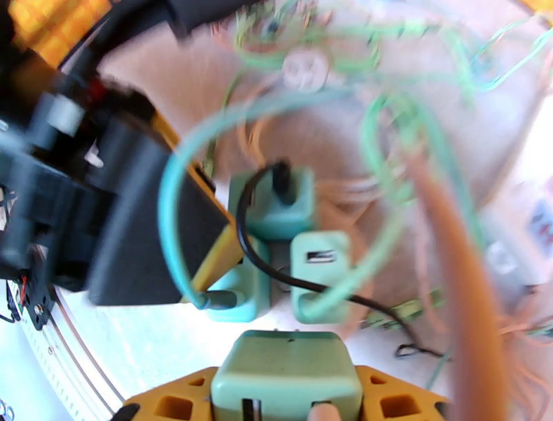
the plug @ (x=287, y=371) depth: 2.7 inches
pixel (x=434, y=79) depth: 8.0 inches
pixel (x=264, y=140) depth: 8.6 inches
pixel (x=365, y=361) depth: 7.1 inches
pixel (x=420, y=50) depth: 8.3 inches
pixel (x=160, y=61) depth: 10.3 inches
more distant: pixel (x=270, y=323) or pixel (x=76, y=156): pixel (x=270, y=323)
